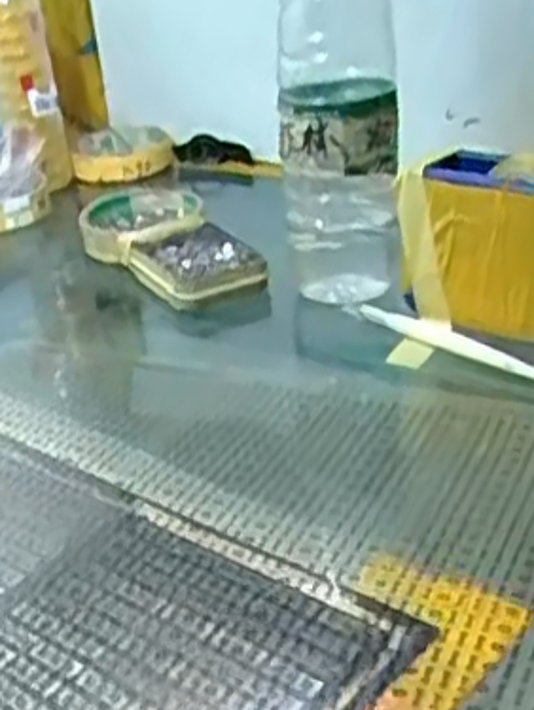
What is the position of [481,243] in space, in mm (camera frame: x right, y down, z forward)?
(113, -58, 569)

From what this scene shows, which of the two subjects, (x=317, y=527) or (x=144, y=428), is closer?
(x=317, y=527)

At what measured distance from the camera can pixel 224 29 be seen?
0.924 meters

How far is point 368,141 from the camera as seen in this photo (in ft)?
1.900

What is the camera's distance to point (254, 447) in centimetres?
48.1

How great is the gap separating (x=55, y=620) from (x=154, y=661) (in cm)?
4.8

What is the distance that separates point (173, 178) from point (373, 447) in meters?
0.512

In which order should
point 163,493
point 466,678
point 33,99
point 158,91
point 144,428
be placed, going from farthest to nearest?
point 158,91 > point 33,99 > point 144,428 > point 163,493 > point 466,678

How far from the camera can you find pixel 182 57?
1.012 meters

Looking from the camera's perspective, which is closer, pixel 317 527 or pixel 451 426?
pixel 317 527

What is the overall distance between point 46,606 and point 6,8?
587 mm

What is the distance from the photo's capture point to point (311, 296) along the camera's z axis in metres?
0.640

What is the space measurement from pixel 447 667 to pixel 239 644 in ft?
0.234

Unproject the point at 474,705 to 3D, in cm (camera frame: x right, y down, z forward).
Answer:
(6.5, 10.9, 32.2)

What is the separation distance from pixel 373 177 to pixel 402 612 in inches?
11.42

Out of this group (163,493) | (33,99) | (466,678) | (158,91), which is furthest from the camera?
(158,91)

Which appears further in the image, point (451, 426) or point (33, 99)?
point (33, 99)

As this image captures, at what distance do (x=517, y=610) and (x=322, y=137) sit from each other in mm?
308

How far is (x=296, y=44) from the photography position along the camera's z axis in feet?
1.960

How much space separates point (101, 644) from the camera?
36.4cm

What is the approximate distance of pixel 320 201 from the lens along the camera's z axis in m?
0.611

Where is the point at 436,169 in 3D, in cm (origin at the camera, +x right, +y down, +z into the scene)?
(8.6, -9.4, 55.6)

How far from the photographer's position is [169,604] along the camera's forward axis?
38.0cm
